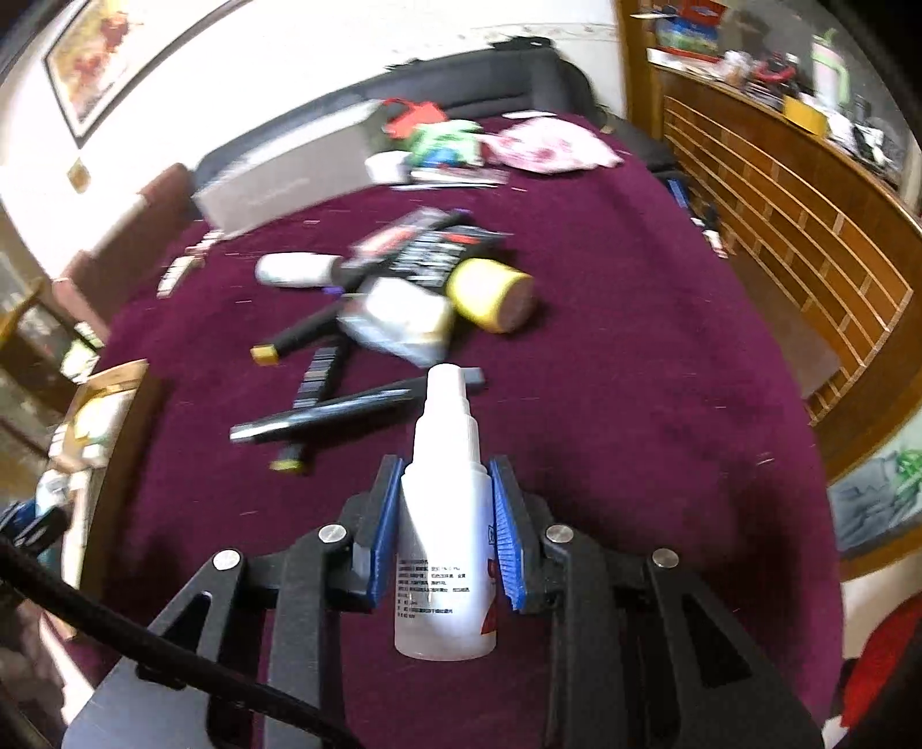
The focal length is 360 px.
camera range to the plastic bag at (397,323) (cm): 21.3
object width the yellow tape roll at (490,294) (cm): 5.8
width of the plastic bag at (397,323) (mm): 46
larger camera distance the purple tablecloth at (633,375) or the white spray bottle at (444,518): purple tablecloth
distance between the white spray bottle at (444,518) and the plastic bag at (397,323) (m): 0.143
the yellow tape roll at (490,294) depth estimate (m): 0.198
